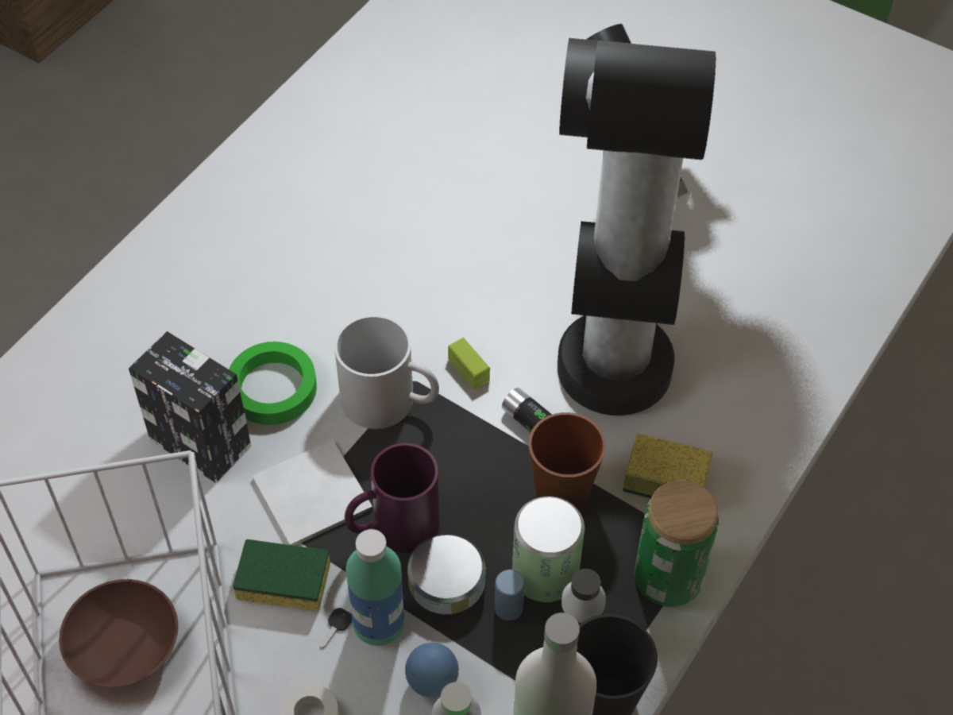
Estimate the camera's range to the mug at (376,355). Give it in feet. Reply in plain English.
Measured from the camera, the mug at (376,355) is 6.1 feet away.
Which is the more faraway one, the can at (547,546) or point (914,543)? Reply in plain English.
Between the can at (547,546) and point (914,543), the more distant from the lens is point (914,543).
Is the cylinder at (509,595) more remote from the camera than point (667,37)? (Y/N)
N
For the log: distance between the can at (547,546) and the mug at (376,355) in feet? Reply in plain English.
The segment joining the can at (547,546) and the mug at (376,355) has a length of 1.2 feet.
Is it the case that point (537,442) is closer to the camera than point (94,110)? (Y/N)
Y
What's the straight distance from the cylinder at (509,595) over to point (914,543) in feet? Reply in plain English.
The actual distance between the cylinder at (509,595) and point (914,543) is close to 3.8 feet.
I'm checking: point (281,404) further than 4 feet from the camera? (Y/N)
Y
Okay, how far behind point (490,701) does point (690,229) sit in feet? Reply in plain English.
Compared with point (490,701), point (690,229) is farther from the lens by 1.3 feet.
